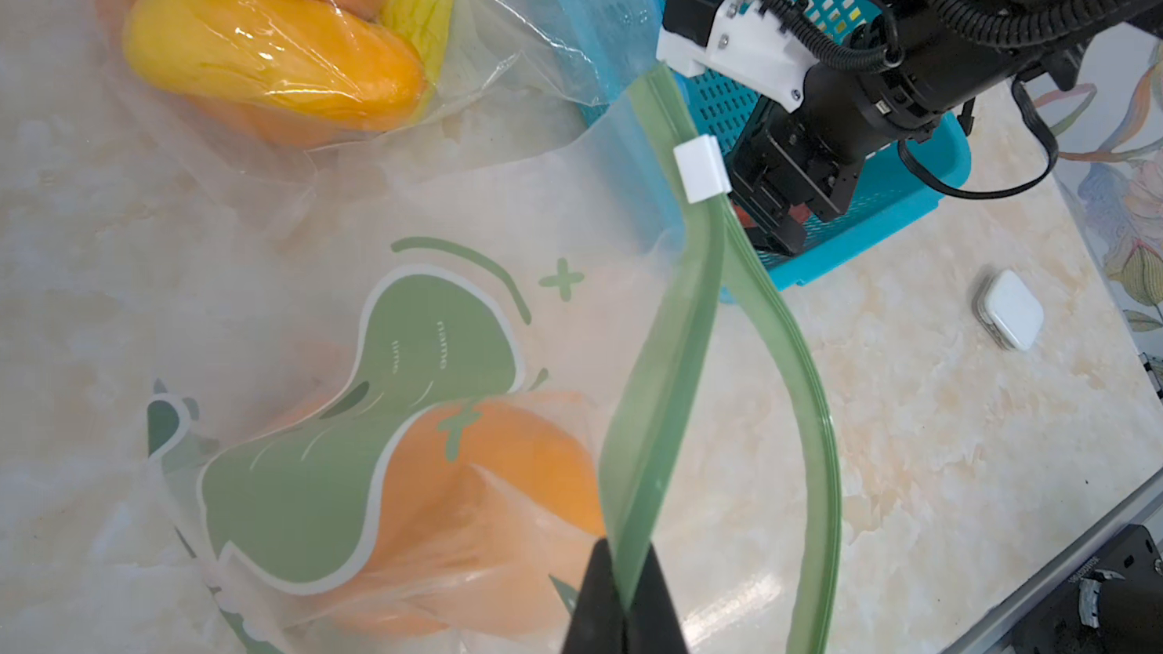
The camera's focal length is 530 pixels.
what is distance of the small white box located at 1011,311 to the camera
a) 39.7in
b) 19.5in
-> b
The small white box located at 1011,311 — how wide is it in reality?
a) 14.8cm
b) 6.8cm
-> b
